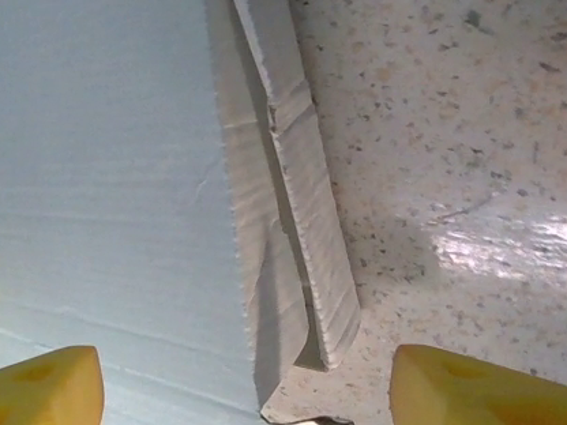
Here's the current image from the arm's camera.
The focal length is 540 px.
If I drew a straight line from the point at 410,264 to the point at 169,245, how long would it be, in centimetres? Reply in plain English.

The segment joining the point at 410,264 and the point at 169,245 has a length of 7.6 cm.

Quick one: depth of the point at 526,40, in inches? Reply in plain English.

The range from the camera to the point at 526,40 is 5.1 in.

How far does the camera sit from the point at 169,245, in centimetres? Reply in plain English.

In this image, the depth of the point at 169,245 is roughly 15.2 cm.

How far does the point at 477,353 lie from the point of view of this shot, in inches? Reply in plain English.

In this image, the depth of the point at 477,353 is roughly 6.9 in.

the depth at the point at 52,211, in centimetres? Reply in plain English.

Measured from the camera, the point at 52,211 is 17.7 cm away.

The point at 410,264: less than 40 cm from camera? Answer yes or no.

yes

